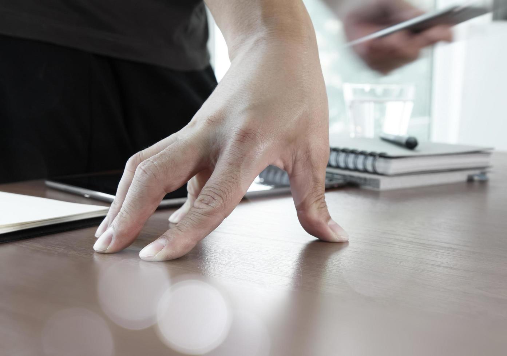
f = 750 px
> How far is the notebook seen at (403, 157) from me, looking through this camera?
1) 67.6 cm
2) 133.5 cm
1
> Guess how far the pen seen at (400, 140) is from the lens.
1) 73.0 cm
2) 33.6 cm
1
